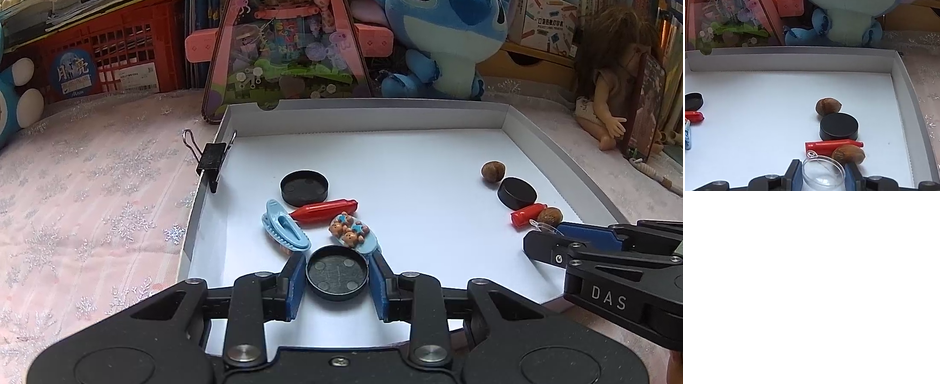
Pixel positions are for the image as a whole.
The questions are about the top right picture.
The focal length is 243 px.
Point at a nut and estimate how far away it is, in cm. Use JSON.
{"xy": [848, 154], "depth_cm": 17.1}
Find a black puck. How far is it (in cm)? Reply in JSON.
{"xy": [839, 126], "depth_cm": 20.7}
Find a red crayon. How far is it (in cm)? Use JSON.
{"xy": [834, 145], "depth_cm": 18.7}
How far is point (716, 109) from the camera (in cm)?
24.8
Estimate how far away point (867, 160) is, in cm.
18.8
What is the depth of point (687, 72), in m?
0.32
